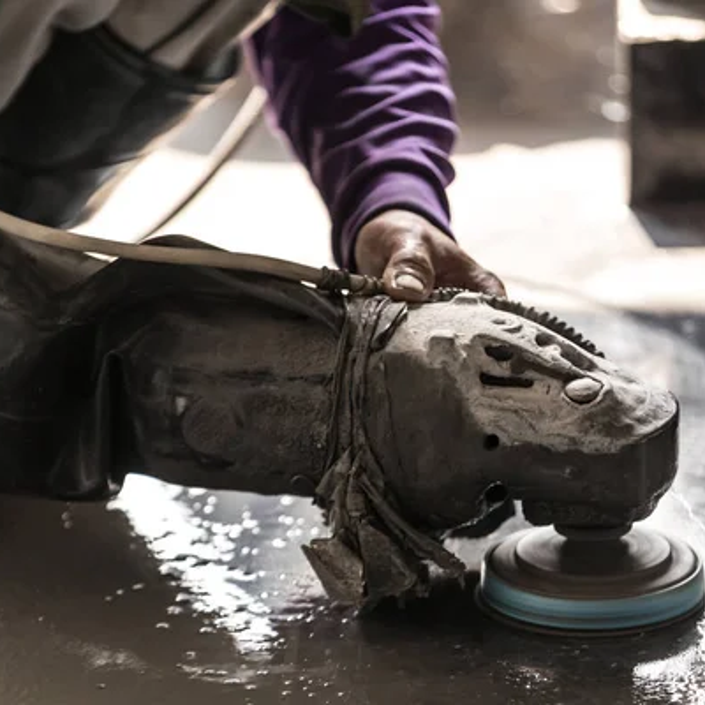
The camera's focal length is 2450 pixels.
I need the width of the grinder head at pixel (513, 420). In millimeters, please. I'd estimate 97 mm.
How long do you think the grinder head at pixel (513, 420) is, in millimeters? Best guess, 145 mm.
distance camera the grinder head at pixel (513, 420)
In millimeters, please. Around 1101 mm.
